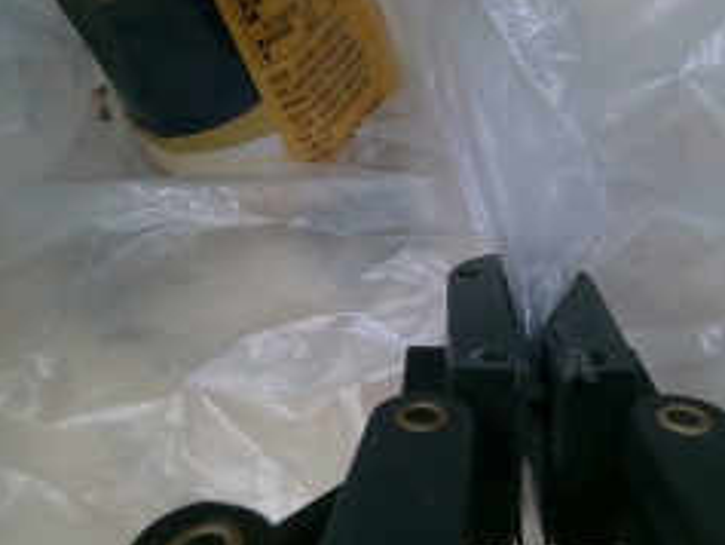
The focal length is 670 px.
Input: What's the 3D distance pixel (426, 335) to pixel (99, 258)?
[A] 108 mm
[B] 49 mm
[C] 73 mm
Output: [C] 73 mm
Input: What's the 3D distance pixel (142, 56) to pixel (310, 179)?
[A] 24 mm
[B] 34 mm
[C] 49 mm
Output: [B] 34 mm
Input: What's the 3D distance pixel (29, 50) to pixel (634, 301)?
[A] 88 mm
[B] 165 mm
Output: [B] 165 mm
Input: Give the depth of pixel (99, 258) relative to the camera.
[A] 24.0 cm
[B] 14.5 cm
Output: [B] 14.5 cm
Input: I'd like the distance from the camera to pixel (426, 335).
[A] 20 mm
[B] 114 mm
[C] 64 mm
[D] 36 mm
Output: [B] 114 mm
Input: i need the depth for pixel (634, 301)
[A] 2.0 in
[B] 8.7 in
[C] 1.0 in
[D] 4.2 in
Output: [D] 4.2 in
